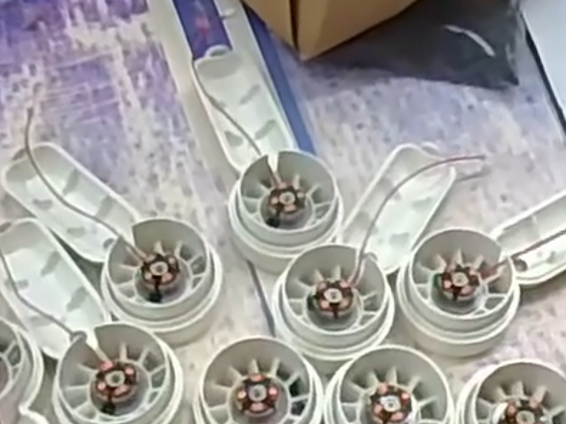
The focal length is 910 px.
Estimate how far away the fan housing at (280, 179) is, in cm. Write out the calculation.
Opposite edges: (224, 48), (294, 257)
Actual size ~ 9.8 cm
Size in the image = sqrt((294 - 224)**2 + (257 - 48)**2) = 220 px
Distance from the camera = focal length * actual size / size in the image = 910 * 9.8 / 220 = 40.5 cm
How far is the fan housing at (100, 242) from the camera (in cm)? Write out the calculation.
Opposite edges: (1, 178), (217, 309)
Actual size ~ 10.6 cm
Size in the image = sqrt((217 - 1)**2 + (309 - 178)**2) = 253 px
Distance from the camera = focal length * actual size / size in the image = 910 * 10.6 / 253 = 38.1 cm
